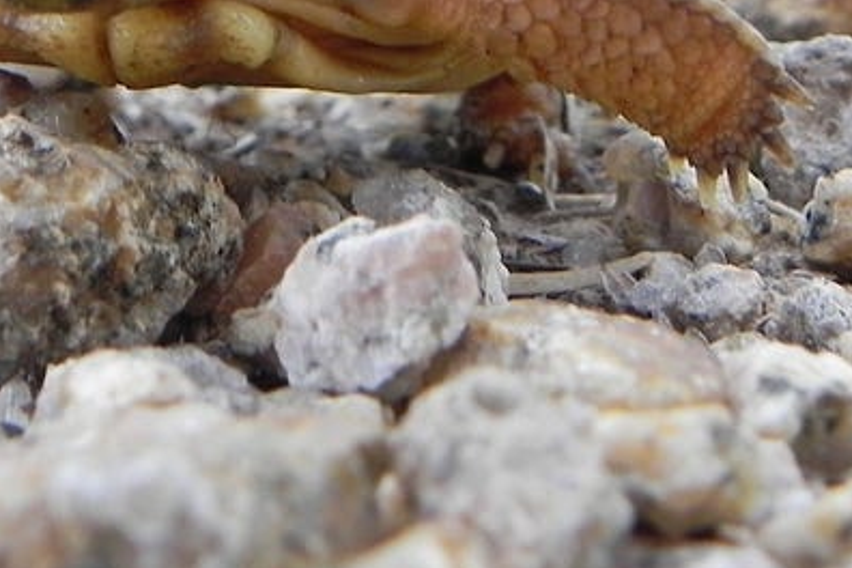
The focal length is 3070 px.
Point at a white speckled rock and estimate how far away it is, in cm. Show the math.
Location: (373, 304)
Edges: (280, 358), (463, 252)
Apparent size = sqrt((463 - 280)**2 + (358 - 252)**2) = 211 px
Real size ~ 1.2 cm
Distance from the camera = focal length * real size / apparent size = 3070 * 1.2 / 211 = 17.5 cm
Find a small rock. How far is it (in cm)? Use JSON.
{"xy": [173, 517], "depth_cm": 15.1}
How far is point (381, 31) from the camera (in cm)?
21.3
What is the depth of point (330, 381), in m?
0.18
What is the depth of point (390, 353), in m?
0.18
